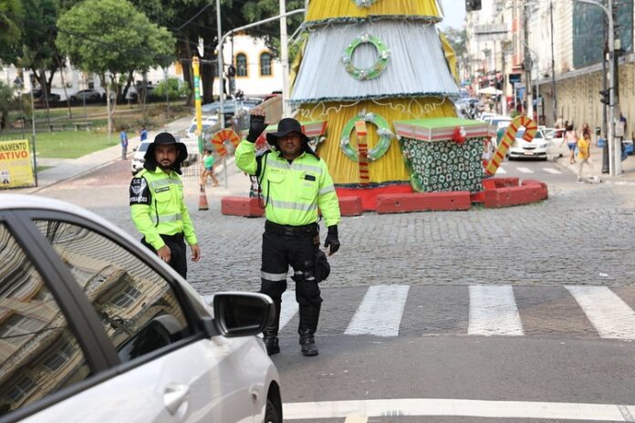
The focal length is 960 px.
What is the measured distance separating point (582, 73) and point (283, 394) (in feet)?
163

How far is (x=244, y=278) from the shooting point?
13.4 m

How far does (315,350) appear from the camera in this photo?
8.39 meters

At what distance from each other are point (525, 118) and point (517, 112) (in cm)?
4602

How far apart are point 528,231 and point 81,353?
15909 mm

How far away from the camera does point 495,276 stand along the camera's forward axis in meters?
12.9

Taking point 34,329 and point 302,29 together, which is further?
point 302,29

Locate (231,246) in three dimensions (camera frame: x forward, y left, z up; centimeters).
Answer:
(1738, 156, -63)

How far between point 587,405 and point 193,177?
33105 mm

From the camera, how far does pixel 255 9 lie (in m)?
64.2

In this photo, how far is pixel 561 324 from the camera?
9.55m

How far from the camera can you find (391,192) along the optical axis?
2342 centimetres

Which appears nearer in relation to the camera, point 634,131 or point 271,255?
point 271,255

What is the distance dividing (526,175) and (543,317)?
28.3 m

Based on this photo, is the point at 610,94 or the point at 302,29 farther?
the point at 610,94

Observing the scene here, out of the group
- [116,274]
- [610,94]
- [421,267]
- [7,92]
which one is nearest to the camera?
[116,274]

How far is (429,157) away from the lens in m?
22.8

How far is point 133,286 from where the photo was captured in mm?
3322

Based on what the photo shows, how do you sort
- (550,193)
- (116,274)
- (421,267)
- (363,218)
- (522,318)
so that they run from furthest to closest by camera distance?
1. (550,193)
2. (363,218)
3. (421,267)
4. (522,318)
5. (116,274)

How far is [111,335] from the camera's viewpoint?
9.80ft

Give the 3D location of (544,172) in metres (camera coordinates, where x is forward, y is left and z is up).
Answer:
(38.75, -9.13, 1.56)

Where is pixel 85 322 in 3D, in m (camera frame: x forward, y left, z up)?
(2.80, 0.68, -0.32)

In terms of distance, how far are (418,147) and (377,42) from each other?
273 centimetres
